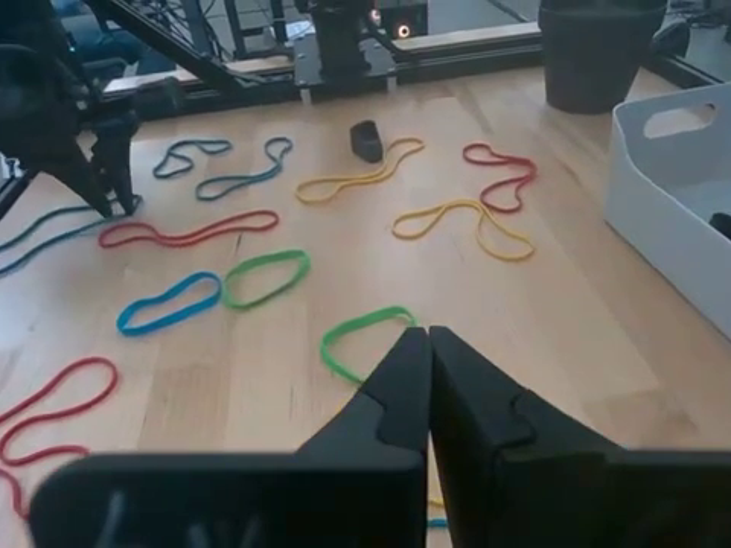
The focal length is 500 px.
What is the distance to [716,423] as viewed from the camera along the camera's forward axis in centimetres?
23.6

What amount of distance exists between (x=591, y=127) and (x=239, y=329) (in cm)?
40.1

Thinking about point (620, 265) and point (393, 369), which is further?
point (620, 265)

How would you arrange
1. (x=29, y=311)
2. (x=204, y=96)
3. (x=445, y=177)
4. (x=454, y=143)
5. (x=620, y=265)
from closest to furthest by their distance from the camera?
(x=620, y=265) < (x=29, y=311) < (x=445, y=177) < (x=454, y=143) < (x=204, y=96)

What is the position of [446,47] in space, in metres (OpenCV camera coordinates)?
(0.111, -0.306, 0.662)

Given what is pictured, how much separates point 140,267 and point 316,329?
164 millimetres

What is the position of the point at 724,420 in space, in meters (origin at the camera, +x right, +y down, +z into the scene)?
(0.178, 0.073, 0.237)

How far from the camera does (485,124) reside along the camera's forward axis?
0.523m

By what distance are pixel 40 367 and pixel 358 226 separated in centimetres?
23.8

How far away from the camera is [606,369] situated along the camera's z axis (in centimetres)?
26.8

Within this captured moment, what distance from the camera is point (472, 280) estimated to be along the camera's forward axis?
0.335 metres

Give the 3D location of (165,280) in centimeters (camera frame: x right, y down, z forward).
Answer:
(-14.8, 0.5, 37.0)

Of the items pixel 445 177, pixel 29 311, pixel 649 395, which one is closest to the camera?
pixel 649 395

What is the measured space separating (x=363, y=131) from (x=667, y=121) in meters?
0.267

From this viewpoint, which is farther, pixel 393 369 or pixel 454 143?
pixel 454 143

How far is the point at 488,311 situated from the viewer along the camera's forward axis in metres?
0.312

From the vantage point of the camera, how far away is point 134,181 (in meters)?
0.500

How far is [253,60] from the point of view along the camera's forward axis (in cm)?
70.3

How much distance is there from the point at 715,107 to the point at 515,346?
0.246 m

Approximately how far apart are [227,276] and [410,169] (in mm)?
200

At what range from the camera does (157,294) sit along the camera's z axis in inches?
14.17

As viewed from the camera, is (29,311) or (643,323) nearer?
(643,323)

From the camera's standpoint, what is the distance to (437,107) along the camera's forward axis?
0.568m
